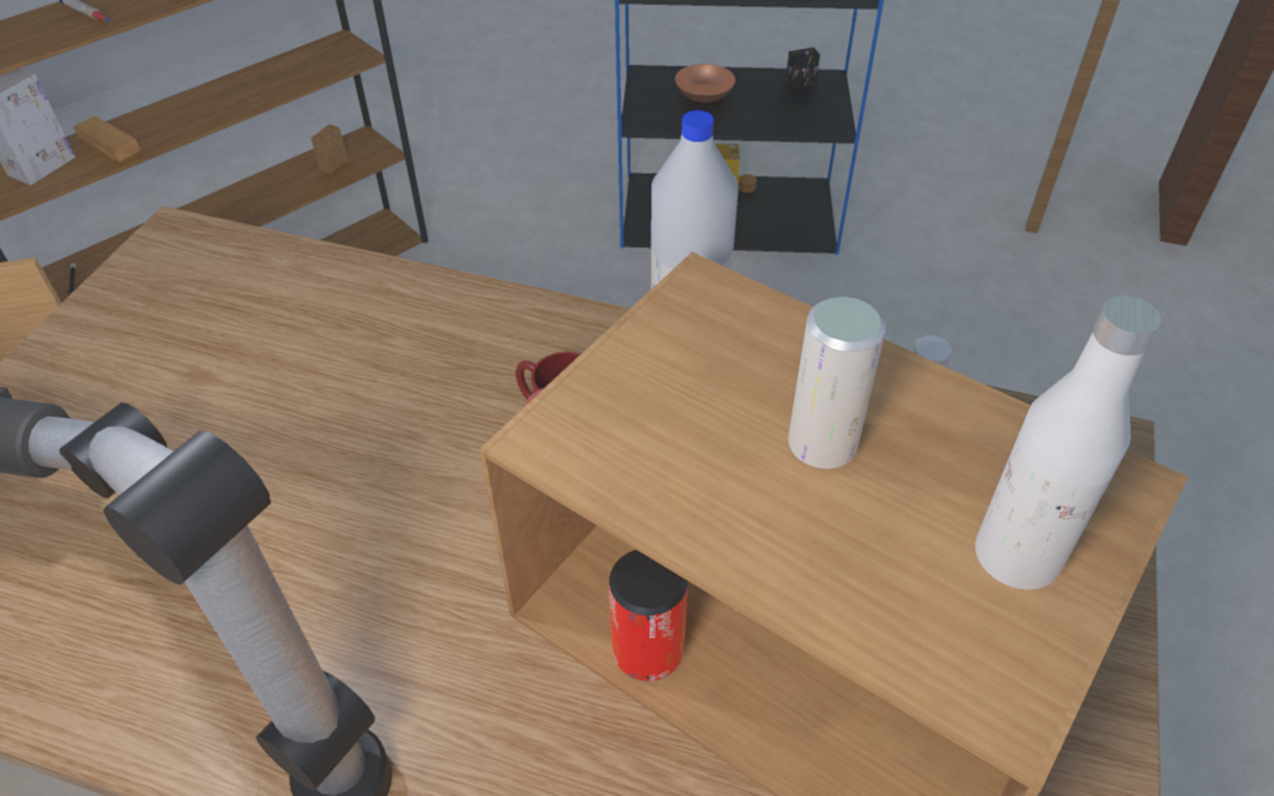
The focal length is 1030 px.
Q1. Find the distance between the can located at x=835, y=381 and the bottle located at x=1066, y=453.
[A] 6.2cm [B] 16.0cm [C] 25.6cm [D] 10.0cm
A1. B

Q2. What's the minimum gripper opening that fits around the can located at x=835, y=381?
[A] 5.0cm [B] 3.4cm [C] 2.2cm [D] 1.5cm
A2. A

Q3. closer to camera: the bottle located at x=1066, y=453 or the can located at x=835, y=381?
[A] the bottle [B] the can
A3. A

